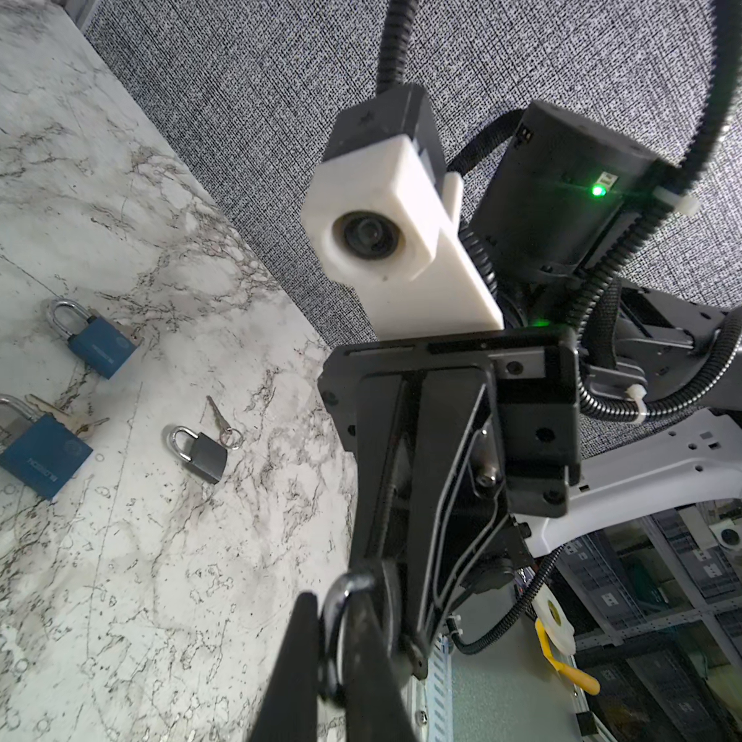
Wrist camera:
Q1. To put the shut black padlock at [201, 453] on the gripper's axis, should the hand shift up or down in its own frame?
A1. down

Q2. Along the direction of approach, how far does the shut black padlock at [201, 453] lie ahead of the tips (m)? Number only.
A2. 0.211

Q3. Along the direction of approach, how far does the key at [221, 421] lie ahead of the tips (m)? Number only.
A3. 0.264

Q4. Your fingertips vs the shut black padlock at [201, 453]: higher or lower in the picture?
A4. lower

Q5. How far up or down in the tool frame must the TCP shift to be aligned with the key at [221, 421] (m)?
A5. down 0.114

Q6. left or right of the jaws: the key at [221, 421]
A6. left

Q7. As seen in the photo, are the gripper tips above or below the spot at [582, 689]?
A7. above

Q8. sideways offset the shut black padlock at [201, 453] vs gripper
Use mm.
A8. left 97

